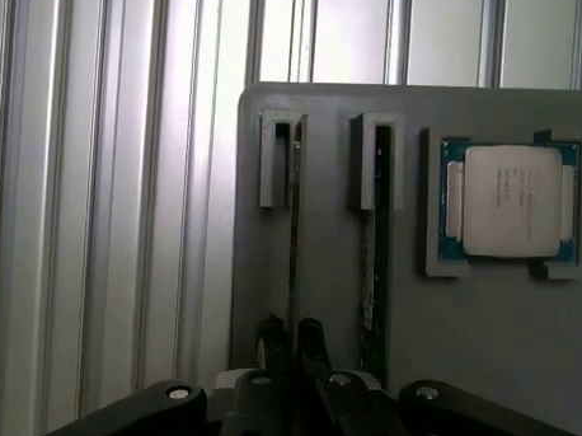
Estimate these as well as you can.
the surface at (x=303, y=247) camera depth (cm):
19.8
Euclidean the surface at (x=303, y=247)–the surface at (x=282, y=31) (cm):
8.9
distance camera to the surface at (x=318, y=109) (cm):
19.7
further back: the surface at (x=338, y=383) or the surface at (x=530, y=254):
surface at (x=530, y=254)
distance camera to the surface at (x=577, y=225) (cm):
19.6
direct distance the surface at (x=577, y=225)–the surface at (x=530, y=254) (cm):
2.2
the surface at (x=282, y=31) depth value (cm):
20.3
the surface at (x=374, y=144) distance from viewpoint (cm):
18.0
